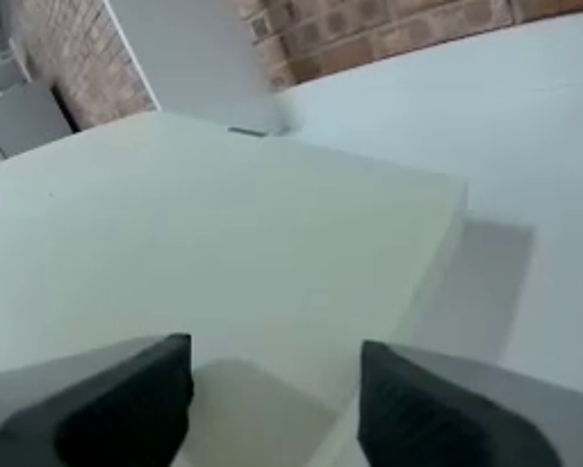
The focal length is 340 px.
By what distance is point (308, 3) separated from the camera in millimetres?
537

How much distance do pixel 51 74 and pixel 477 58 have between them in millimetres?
2590

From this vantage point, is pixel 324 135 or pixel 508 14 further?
pixel 324 135

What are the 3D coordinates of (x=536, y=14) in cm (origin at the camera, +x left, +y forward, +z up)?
(-32.5, 33.9, 26.9)

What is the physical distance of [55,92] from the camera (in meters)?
2.049

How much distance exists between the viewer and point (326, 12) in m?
0.529

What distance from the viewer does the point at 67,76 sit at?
1691mm

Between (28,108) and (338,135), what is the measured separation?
232.8 cm

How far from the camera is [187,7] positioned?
49.8cm

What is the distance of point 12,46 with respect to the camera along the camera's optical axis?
87.80 inches

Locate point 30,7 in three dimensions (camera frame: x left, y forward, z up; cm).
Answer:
(160.9, 149.5, 132.6)

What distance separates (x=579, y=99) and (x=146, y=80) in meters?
0.590

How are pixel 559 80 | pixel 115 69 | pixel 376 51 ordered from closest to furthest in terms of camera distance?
pixel 559 80 → pixel 376 51 → pixel 115 69

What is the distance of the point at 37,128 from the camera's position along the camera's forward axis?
191.3cm

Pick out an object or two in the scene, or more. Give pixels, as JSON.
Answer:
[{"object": "board", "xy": [176, 249]}]

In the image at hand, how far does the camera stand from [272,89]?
25.29 inches

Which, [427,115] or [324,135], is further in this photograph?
[324,135]

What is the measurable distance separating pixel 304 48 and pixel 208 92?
217 mm
